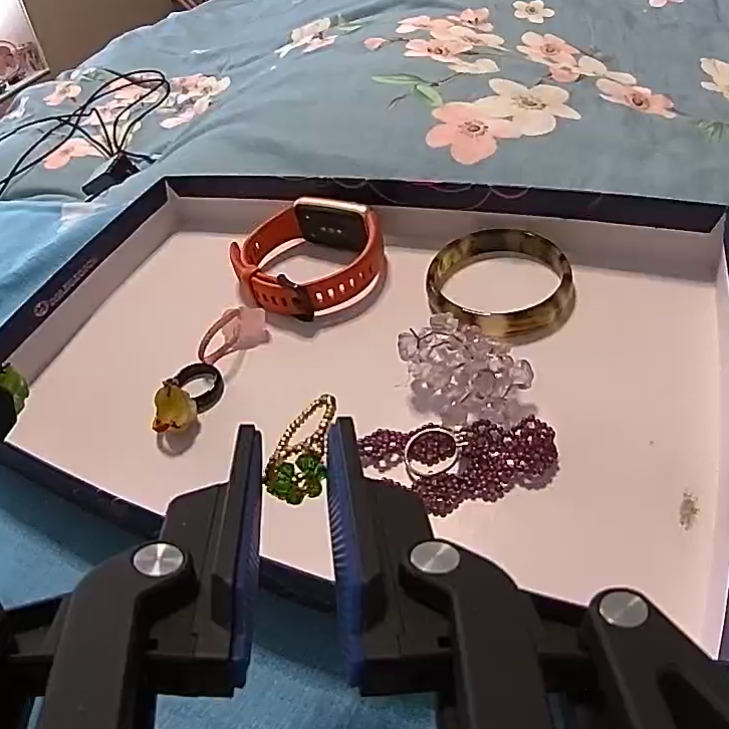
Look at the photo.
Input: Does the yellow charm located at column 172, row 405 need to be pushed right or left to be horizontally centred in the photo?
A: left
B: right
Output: B
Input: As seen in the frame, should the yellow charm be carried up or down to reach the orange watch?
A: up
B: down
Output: A
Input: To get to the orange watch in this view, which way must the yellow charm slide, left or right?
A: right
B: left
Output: A
